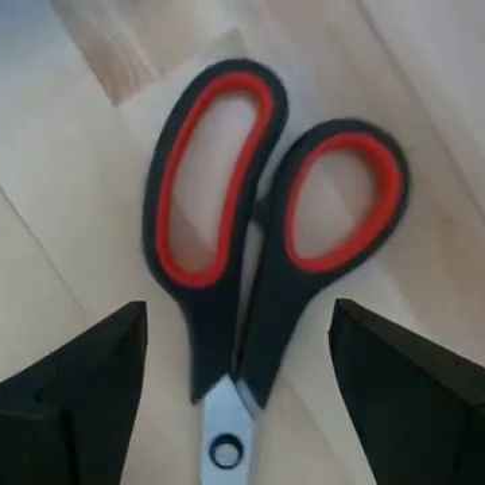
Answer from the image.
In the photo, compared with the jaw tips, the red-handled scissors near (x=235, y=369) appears lower.
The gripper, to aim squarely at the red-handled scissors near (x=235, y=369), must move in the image down.
